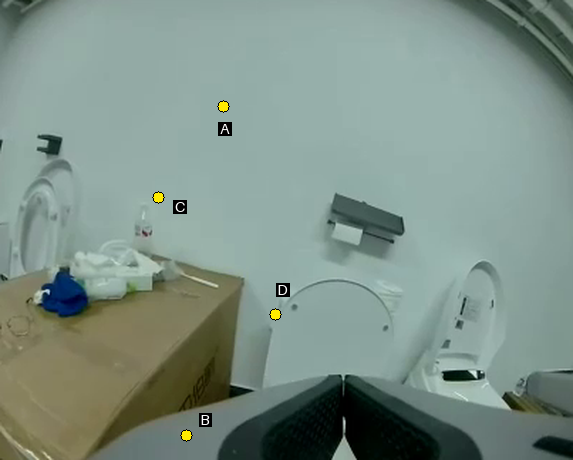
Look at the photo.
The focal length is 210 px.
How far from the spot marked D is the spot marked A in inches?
34.2 in
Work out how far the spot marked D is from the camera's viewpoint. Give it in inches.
34.4 in
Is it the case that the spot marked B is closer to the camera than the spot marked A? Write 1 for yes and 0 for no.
1
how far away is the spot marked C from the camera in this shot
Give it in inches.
35.1 in
